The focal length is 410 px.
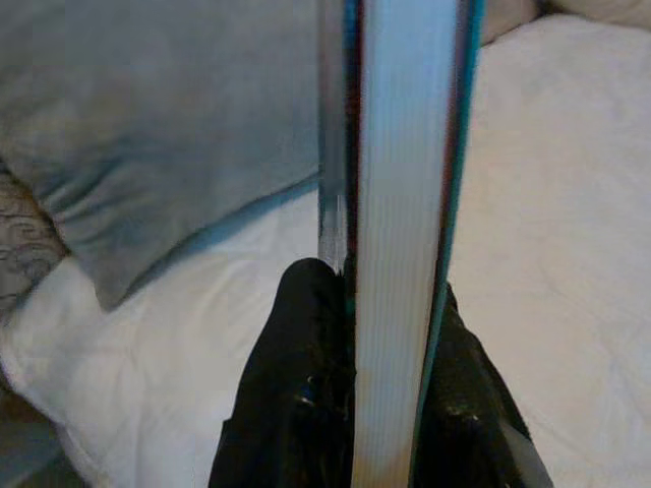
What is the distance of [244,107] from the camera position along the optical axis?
1.024 feet

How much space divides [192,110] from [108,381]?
0.210 m

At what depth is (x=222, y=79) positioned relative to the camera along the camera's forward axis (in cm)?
29.9

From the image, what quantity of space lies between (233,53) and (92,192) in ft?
0.472

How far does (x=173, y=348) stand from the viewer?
304 mm

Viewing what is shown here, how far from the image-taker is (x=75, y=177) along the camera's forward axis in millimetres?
283

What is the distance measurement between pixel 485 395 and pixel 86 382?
330 mm

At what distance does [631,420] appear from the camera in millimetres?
237

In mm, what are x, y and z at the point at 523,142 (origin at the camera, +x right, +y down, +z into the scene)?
(239, -111, 479)

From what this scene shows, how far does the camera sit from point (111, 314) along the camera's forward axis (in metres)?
0.330

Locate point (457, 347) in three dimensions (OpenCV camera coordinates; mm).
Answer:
(22, 18, 67)

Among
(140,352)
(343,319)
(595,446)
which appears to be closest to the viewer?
(343,319)

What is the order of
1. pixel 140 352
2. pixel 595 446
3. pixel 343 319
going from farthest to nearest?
1. pixel 140 352
2. pixel 595 446
3. pixel 343 319

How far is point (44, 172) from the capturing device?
0.283 m

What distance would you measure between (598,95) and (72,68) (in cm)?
62.8

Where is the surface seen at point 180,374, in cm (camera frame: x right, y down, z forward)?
(-10.0, 9.8, 29.0)

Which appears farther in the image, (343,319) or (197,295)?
(197,295)

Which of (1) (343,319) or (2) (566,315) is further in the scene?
(2) (566,315)

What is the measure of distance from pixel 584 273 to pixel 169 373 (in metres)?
0.326

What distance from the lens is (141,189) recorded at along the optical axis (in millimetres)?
295

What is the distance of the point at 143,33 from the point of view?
0.906 feet

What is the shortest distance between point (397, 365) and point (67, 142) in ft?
0.955
